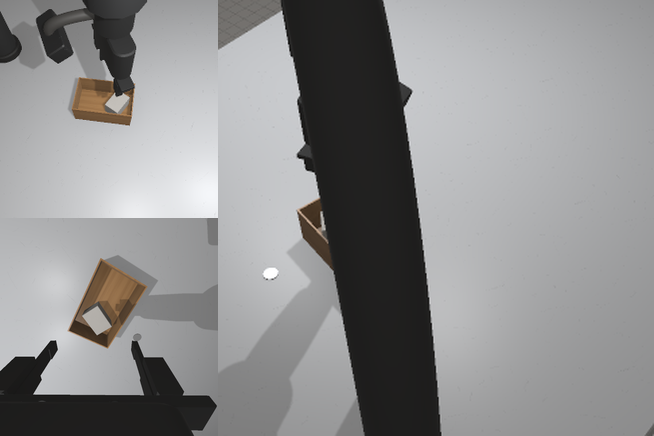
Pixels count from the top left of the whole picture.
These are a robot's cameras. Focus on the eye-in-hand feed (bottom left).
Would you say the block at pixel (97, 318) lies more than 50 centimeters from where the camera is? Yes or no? No
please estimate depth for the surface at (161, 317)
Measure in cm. I'd estimate 26.5 centimeters.
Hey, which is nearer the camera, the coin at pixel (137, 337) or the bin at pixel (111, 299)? The bin, I think.
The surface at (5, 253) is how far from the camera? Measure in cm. Looks like 20.4 centimeters.
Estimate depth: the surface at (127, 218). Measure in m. Around 0.191 meters.
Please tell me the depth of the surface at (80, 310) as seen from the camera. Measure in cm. I'd estimate 24.8 centimeters.
